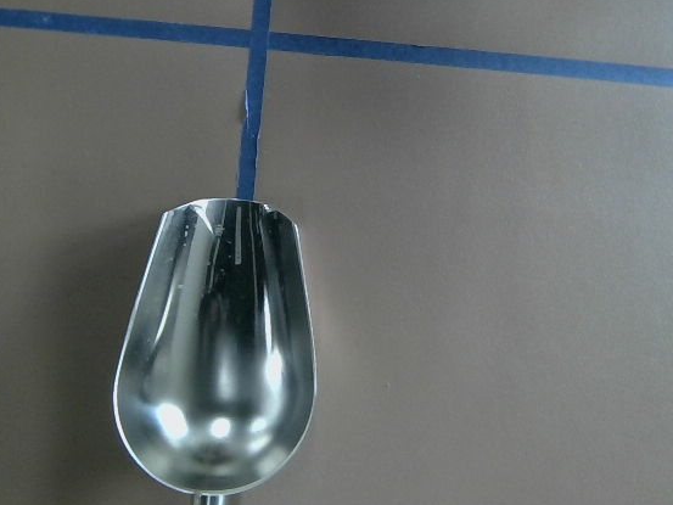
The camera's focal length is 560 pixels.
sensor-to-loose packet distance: No loose packet in this image
